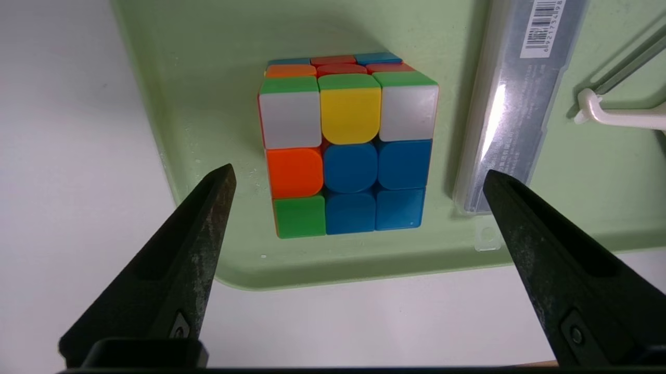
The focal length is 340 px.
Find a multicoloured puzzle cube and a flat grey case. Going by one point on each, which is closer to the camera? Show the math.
Multicoloured puzzle cube: at (348, 156), depth: about 11.0 cm
Flat grey case: at (515, 104), depth: about 14.9 cm
Depths: 11.0 < 14.9
Closer to the camera: multicoloured puzzle cube
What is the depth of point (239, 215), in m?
0.182
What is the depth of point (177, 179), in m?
0.162
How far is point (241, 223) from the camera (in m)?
0.185
